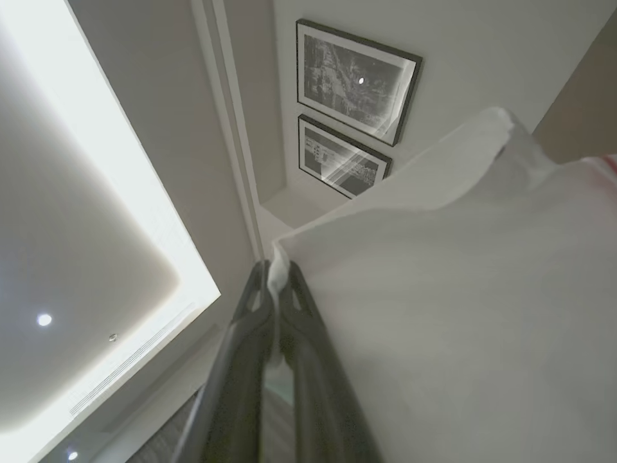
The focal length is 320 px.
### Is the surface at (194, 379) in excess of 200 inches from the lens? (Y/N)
N

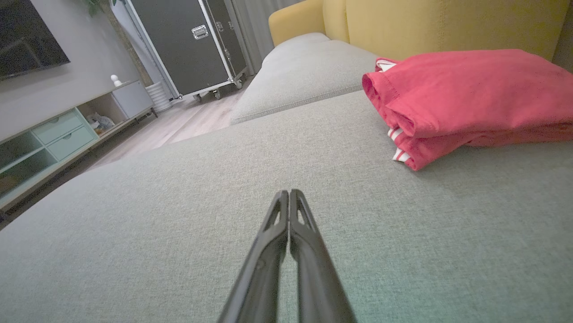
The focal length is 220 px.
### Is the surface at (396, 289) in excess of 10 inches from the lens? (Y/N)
N

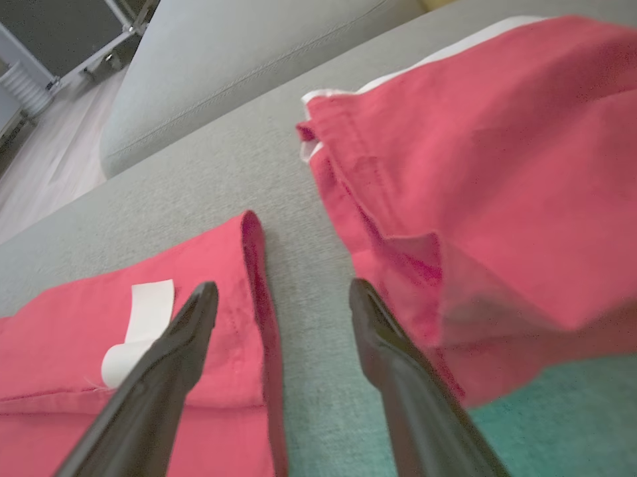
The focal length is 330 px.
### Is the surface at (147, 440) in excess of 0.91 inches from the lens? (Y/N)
Y

